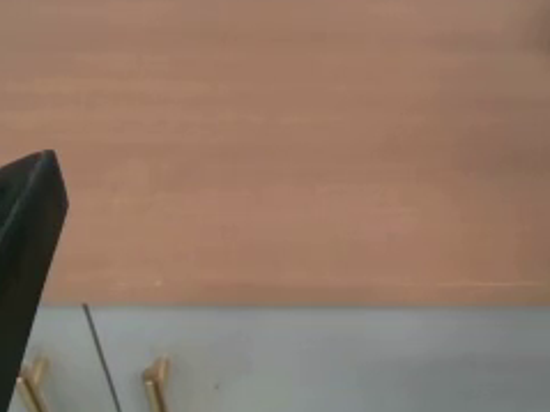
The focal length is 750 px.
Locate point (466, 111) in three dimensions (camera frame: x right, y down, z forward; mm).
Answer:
(135, -67, 526)

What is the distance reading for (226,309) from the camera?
16.17 inches

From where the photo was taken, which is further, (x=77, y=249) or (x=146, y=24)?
(x=146, y=24)

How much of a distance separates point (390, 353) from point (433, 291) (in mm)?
53

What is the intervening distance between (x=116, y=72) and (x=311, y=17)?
0.558ft

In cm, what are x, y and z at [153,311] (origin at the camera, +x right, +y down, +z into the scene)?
(-6.8, 5.9, 41.5)

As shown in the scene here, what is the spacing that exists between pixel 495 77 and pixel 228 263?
10.40 inches

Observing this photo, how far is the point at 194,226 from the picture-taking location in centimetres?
45.0

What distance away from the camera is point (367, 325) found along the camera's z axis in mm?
419

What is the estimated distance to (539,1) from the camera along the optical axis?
0.636 m

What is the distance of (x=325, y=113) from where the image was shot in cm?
52.7

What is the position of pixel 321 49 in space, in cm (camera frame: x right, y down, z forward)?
(3.6, -12.3, 58.6)

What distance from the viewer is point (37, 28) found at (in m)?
0.621

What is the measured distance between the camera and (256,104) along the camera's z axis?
1.758 feet

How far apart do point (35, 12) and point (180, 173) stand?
256 mm

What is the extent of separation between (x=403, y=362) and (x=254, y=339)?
3.61 inches

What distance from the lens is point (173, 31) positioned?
0.610 metres

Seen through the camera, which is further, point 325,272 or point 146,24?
point 146,24

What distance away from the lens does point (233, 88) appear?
553 millimetres

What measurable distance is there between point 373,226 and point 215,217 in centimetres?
9.6
